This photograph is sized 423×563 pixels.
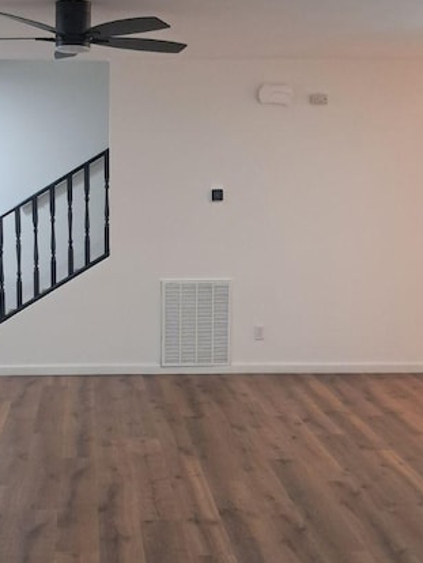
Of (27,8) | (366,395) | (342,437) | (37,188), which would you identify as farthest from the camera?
(37,188)

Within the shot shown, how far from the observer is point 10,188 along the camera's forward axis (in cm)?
715

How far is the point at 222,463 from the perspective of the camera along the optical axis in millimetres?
4618

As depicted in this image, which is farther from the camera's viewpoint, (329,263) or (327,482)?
(329,263)

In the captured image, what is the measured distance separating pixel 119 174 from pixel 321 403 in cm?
228

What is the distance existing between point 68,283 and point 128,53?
1807mm

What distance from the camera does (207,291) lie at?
651cm

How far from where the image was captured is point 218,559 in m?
3.47

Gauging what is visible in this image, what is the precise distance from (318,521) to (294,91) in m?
3.62

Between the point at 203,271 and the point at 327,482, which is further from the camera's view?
the point at 203,271

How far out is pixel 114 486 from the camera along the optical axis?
4.20 meters

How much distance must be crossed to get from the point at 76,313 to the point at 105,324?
0.79ft

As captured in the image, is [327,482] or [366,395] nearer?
[327,482]

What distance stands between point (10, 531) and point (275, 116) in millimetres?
3941

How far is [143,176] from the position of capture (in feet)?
20.8

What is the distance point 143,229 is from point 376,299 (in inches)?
76.3

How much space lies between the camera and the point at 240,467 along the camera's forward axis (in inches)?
180

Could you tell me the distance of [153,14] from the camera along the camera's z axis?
4476 mm

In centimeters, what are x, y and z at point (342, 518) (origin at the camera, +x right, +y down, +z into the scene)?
(61, 112, 394)

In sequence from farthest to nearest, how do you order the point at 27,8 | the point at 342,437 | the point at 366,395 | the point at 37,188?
the point at 37,188
the point at 366,395
the point at 342,437
the point at 27,8

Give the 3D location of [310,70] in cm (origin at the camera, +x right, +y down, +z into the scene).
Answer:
(76, -164, 641)

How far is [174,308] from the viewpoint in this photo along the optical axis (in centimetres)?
650

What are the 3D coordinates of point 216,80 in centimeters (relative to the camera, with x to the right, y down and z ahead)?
(4, -155, 633)
